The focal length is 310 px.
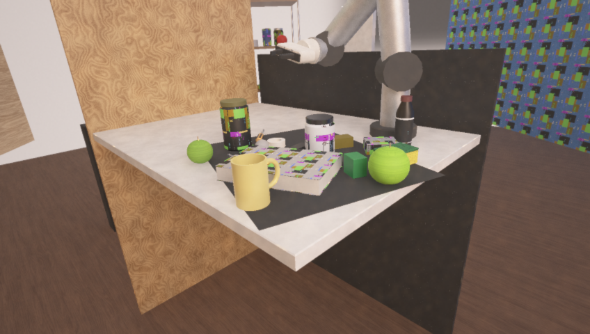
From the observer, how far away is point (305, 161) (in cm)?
70.1

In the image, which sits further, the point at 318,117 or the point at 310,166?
the point at 318,117

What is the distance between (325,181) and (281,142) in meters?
0.302

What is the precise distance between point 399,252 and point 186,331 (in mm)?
1021

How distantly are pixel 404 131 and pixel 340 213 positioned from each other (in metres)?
0.417

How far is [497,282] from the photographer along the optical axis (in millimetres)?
1620

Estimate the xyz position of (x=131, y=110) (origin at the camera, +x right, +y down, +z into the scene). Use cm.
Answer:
(-66.9, -23.3, 127.7)

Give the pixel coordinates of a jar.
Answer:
(319,133)

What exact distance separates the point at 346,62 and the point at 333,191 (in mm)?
815

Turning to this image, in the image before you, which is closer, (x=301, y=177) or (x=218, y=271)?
(x=301, y=177)

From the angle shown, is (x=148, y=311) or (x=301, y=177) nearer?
(x=301, y=177)

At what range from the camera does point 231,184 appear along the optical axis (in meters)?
0.685

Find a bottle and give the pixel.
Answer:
(404, 120)

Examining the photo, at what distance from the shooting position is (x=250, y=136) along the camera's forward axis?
916 millimetres

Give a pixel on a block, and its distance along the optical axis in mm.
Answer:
[355,165], 675 mm

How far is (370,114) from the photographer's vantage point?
1265mm

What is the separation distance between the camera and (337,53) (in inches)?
39.78

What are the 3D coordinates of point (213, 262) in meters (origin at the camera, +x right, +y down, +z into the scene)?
(-0.458, 0.540, 1.758)

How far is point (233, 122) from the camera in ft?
2.854

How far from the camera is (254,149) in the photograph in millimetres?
803
